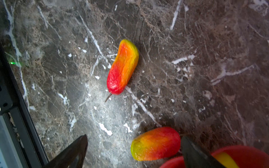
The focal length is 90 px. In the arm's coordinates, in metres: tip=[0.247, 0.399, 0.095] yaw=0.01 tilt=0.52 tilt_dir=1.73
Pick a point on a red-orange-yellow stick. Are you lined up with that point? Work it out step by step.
Red-orange-yellow stick: at (155, 143)
Going straight down, the gripper lands at: (137, 117)
Offset right in the picture: about 0.029 m
Offset up in the picture: about -0.028 m
Picture right, in the arm's axes = (cos(yaw), sin(yaw)) = (cos(0.01), sin(0.01)) = (1.000, 0.010)
Picture up, in the arm's axes = (-sin(yaw), cos(yaw)) = (-0.010, 1.000)
Move = offset right * picture right + offset up * picture up = 0.029 * (1.000, 0.010) + (-0.028) * (-0.010, 1.000) = (0.029, -0.028) m
Goal = tip + move = (0.247, 0.399) + (0.029, -0.028) = (0.276, 0.371) m
Length of the move = sqrt(0.029^2 + (-0.028)^2) = 0.040 m
Lined up (within 0.02 m)? 0.040 >= 0.02, so no
